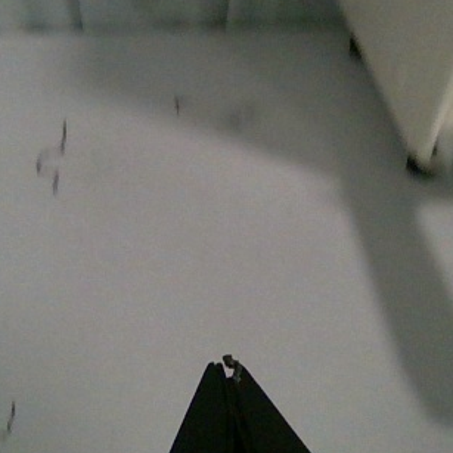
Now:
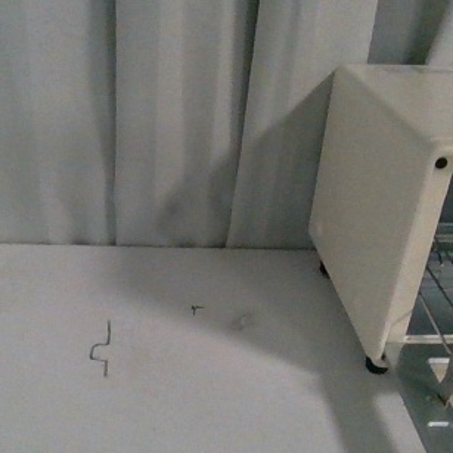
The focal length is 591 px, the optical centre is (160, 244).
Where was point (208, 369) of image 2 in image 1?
[192, 179]
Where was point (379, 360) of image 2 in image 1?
[429, 155]
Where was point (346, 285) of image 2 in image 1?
[385, 57]
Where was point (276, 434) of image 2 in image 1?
[279, 260]
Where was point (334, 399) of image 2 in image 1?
[360, 212]
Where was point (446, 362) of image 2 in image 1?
out of view
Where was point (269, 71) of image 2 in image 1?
out of view
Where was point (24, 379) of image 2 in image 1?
out of view
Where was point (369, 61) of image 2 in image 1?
out of view
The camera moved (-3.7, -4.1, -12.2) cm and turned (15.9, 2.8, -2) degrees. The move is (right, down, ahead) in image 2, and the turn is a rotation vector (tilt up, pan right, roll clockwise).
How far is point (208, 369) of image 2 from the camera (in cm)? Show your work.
In image 1: (192, 179)
Lens distortion: small
With the camera's turn undone = (192, 179) rotated by (-15.9, -2.8, 2) degrees = (162, 345)
Shift in x = 162 − 208 = -46 px
Pixels from centre = 162 − 160 = 2 px
Depth = (focal length × move right − pixels from centre × move ahead) / shift = (591 × (-3.7) − 2 × (-12.2)) / (-46) = (-2186.7 − (-24.4)) / (-46) = -2162.3 / (-46) = 47.0 cm
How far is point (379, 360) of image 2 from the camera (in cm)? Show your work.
In image 1: (429, 155)
Lens distortion: small
With the camera's turn undone = (429, 155) rotated by (-15.9, -2.8, 2) degrees = (395, 329)
Shift in y = 329 − 360 = -31 px
Pixels from centre = 329 − 244 = 85 px
Depth = (focal length × move down − pixels from centre × move ahead) / shift = (591 × (-4.1) − 85 × (-12.2)) / (-31) = (-2423.1 − (-1037)) / (-31) = -1386.1 / (-31) = 44.7 cm
